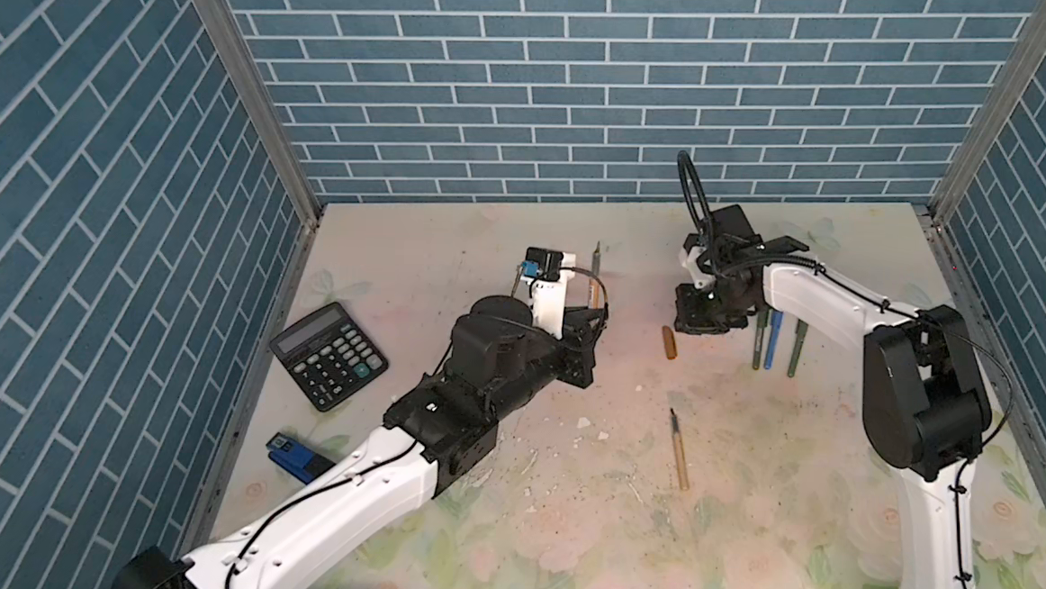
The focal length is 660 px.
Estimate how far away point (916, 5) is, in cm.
96.7
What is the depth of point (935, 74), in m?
1.061
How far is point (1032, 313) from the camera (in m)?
1.027
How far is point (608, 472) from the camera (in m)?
0.916
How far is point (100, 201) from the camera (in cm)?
74.5
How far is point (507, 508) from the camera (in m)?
0.881
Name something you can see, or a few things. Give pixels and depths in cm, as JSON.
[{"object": "tan pen", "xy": [676, 432], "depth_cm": 94.9}, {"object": "black desk calculator", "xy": [326, 353], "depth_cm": 100.7}, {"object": "blue stapler", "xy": [284, 451], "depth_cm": 89.2}]
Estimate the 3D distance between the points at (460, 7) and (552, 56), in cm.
15.1
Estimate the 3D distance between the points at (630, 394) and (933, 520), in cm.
47.3
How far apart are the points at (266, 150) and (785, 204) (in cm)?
93.4
